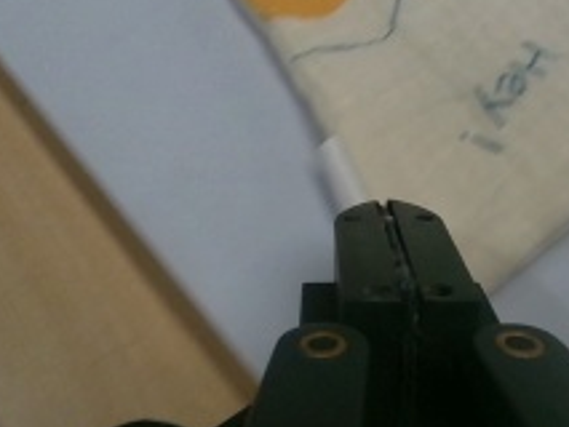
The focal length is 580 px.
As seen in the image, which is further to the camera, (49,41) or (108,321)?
(49,41)

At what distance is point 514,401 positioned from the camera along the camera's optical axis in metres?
0.060

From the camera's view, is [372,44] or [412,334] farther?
[372,44]

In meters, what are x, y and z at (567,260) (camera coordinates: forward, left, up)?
(0.131, -0.067, -0.011)

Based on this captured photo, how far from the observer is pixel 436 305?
0.076 meters

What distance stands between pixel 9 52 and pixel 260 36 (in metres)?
0.077

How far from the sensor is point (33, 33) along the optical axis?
0.608 feet

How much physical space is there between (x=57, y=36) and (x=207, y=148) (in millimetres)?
63

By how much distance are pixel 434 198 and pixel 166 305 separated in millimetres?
73

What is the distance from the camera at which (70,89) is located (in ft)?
0.577

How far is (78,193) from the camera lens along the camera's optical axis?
16.3 centimetres

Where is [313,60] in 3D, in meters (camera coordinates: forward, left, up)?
(0.171, -0.009, 0.045)

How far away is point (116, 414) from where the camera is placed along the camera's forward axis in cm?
13.8

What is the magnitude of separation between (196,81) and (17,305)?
0.254ft

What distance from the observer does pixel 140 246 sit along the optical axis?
154 mm

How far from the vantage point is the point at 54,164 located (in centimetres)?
16.8

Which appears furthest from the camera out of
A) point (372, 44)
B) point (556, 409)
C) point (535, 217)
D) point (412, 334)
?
point (372, 44)

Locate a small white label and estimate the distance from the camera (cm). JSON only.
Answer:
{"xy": [343, 180], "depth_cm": 14.9}
